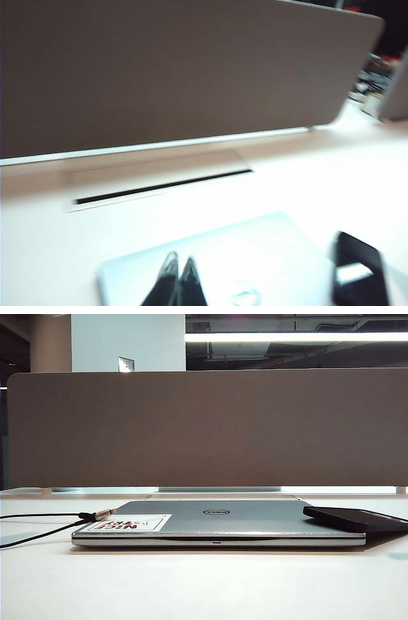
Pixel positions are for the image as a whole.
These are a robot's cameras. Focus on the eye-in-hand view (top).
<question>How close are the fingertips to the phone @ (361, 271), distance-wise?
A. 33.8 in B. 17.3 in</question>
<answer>B.</answer>
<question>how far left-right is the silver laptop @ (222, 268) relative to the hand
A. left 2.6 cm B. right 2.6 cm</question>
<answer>B.</answer>
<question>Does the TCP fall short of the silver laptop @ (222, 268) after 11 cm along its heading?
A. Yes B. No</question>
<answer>A.</answer>
